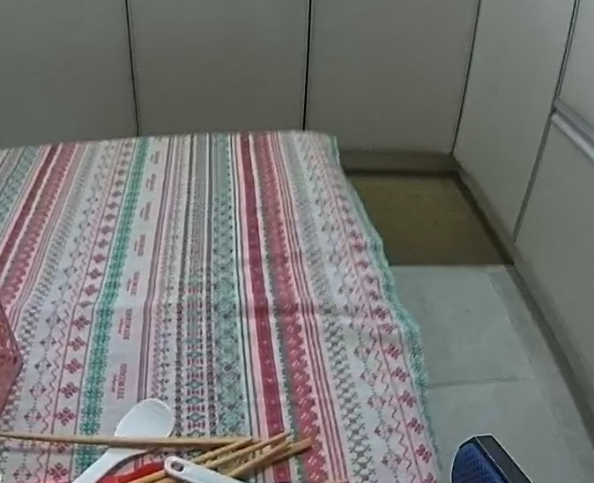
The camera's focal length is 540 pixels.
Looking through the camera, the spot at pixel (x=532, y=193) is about 103.3 cm away.
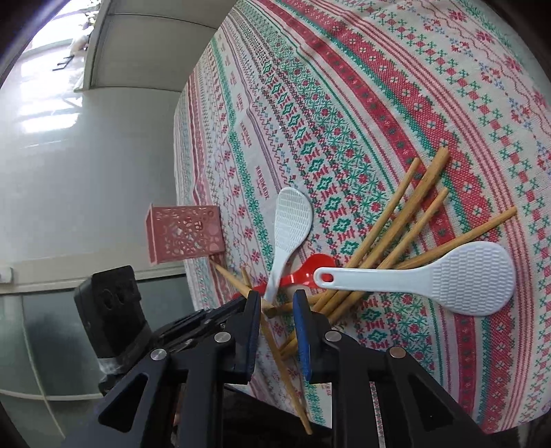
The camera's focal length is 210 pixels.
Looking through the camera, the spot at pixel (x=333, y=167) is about 15.4 cm away.
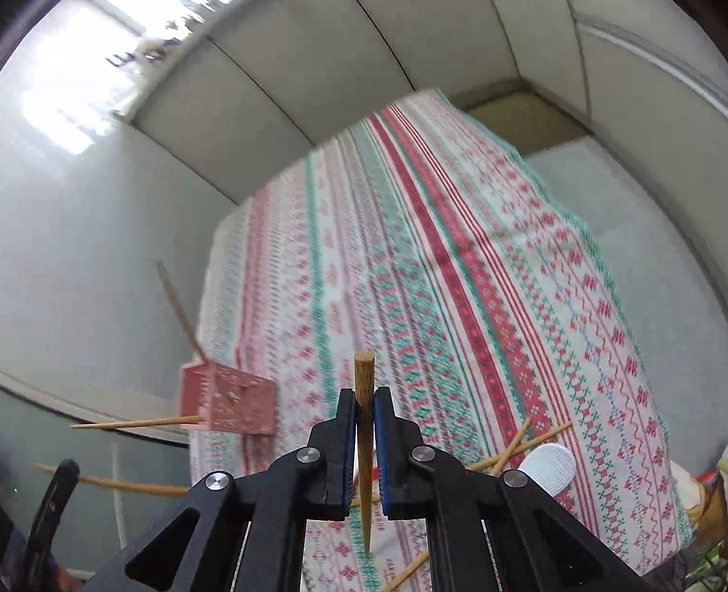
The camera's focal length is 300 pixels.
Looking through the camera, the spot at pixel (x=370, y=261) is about 36.4 cm away.
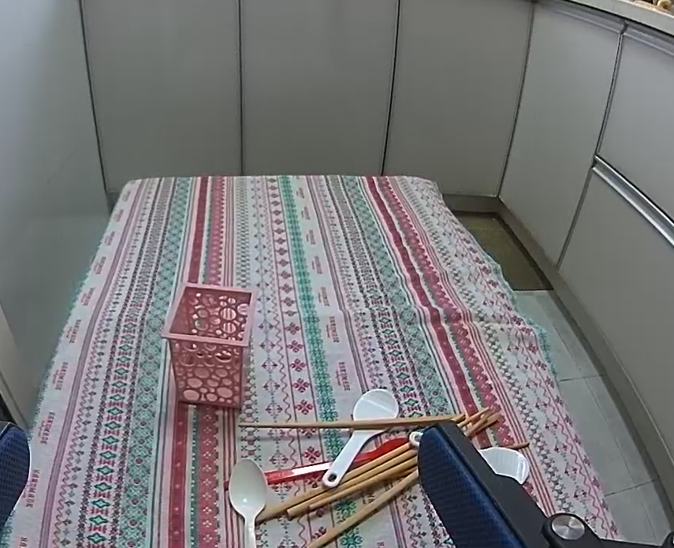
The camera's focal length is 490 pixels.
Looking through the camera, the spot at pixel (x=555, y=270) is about 124.1 cm away.
